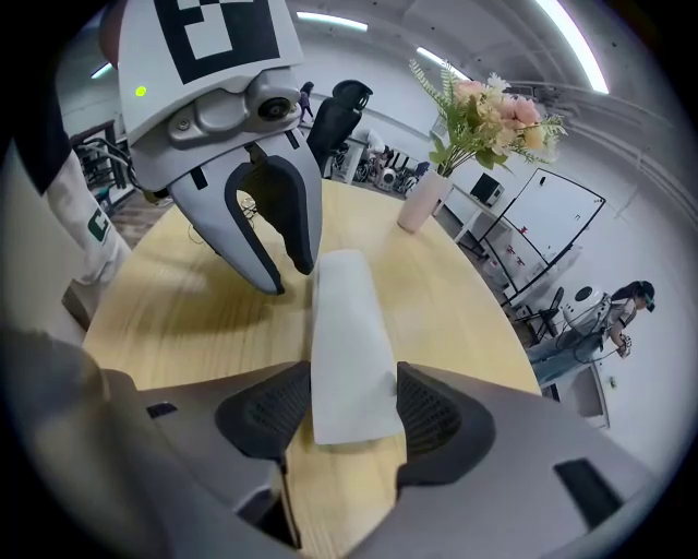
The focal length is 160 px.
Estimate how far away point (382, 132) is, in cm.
316.3
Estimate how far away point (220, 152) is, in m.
0.065
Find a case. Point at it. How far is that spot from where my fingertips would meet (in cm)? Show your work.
Where the fingertips would meet: pixel (343, 359), depth ≈ 10.7 cm
Case: pixel (347, 329), depth ≈ 13.5 cm
Ahead = object depth − fingertip depth = 13.5 − 10.7 = 2.8 cm
Right of the fingertips ≈ 0.2 cm
Down from the fingertips ≈ -1.3 cm
Straight-line distance = √(ahead² + right² + down²) = √(2.8² + 0.2² + (-1.3)²) = 3.1 cm
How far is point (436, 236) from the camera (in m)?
0.385
